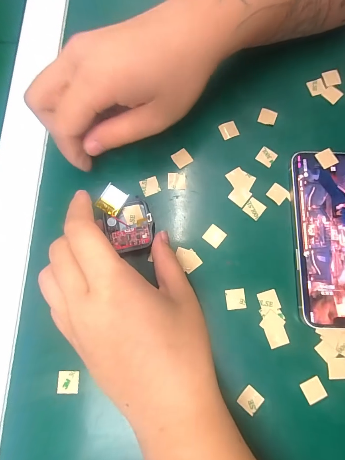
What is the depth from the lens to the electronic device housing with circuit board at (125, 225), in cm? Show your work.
Opposite edges: (129, 199), (149, 247)
Actual size parallel to the image plane ≈ 4.2 cm
Apparent size = √((149 - 129)² + (247 - 199)²) = 52 px
Focal length ≈ 270 px
Depth = focal length · actual size / apparent size = 270 · 4.2 / 52 = 21.8 cm
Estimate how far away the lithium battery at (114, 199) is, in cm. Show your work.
Opposite edges: (120, 189), (104, 212)
Actual size parallel to the image plane ≈ 2.2 cm
Apparent size = √((120 - 104)² + (212 - 189)²) = 28 px
Depth = focal length · actual size / apparent size = 270 · 2.2 / 28 = 21.2 cm
